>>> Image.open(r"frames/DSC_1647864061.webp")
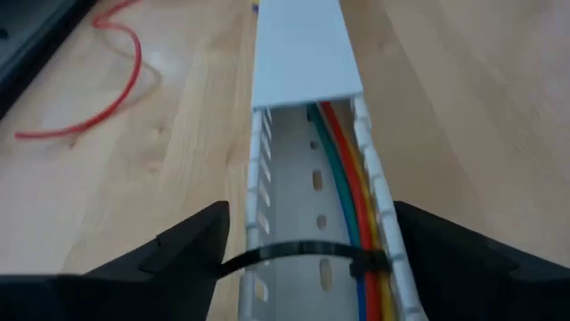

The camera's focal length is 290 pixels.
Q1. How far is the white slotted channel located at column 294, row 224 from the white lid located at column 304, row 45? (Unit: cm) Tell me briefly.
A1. Somewhere around 9.8 cm.

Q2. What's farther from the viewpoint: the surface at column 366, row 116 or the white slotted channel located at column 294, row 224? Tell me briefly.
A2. The white slotted channel located at column 294, row 224.

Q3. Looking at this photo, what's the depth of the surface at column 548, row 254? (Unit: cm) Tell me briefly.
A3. It's about 12.0 cm away.

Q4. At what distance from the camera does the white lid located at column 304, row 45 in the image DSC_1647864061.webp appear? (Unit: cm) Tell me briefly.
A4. Its depth is about 16.0 cm.

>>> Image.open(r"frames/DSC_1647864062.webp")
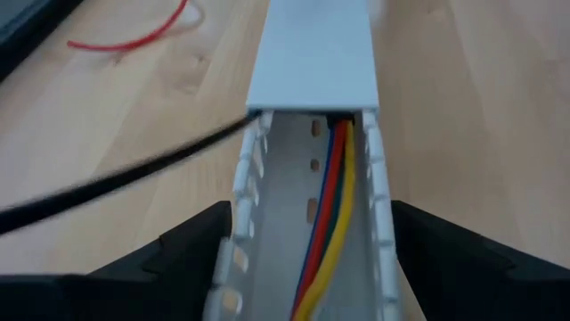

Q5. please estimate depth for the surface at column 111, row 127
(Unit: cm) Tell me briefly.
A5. Approximately 18.7 cm.

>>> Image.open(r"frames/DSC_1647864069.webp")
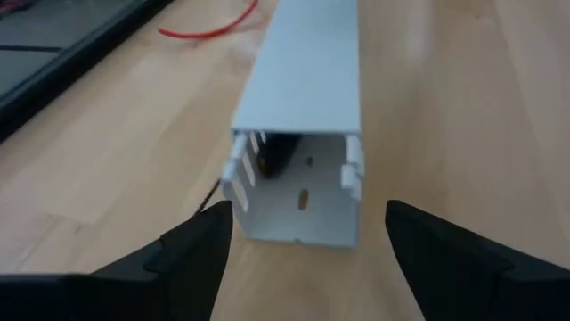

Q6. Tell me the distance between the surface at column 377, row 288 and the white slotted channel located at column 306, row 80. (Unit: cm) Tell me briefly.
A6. It comes to 9.4 cm.

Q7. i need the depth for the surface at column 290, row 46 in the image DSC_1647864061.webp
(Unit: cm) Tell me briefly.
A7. Maybe 16.2 cm.

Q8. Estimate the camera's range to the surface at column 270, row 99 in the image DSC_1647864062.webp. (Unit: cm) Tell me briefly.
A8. I'd estimate 11.9 cm.

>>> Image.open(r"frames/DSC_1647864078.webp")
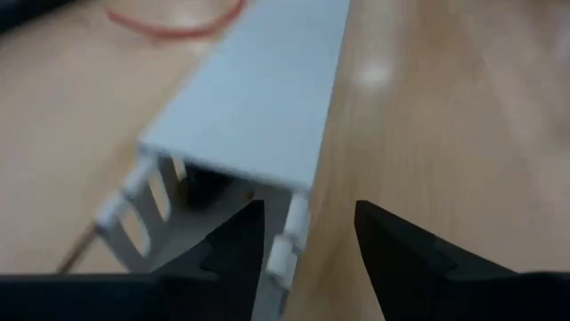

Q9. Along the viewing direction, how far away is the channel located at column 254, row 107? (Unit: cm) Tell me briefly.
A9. Approximately 9.4 cm.

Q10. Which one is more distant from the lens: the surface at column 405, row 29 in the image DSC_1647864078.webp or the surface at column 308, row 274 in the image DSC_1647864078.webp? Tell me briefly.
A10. The farther one is the surface at column 405, row 29 in the image DSC_1647864078.webp.

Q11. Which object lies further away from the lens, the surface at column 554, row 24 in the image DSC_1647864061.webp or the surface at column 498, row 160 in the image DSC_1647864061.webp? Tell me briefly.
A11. The surface at column 554, row 24 in the image DSC_1647864061.webp sits farther back.

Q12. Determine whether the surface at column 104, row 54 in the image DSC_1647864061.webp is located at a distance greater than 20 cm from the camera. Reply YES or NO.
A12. YES.

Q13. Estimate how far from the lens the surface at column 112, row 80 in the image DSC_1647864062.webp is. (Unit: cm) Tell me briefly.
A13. It's 21.4 cm away.

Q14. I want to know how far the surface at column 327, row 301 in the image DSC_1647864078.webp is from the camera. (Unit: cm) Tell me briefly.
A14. About 10.5 cm.

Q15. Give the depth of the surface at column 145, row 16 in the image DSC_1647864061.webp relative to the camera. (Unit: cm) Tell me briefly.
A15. The surface at column 145, row 16 in the image DSC_1647864061.webp sits about 33.1 cm away.

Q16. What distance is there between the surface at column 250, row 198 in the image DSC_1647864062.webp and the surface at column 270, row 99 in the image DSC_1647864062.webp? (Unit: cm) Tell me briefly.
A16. Somewhere around 4.2 cm.

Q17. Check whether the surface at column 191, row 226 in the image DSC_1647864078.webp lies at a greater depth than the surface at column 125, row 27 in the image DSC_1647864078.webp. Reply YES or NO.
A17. NO.

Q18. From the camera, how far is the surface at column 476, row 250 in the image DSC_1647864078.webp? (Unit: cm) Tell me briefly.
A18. Roughly 12.5 cm from the viewpoint.

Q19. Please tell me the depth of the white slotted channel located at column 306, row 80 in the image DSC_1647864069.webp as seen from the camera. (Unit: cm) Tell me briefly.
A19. The depth is 13.2 cm.

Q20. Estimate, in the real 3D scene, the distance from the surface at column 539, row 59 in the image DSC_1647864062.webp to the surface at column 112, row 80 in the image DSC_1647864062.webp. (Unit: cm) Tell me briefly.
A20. It comes to 29.1 cm.

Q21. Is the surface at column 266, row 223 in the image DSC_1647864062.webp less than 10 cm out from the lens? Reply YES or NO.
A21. NO.

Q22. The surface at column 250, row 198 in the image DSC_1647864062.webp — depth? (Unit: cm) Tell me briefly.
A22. The camera is 10.4 cm from the surface at column 250, row 198 in the image DSC_1647864062.webp.

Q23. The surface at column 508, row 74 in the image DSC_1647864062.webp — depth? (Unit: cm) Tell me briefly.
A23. 17.5 cm.

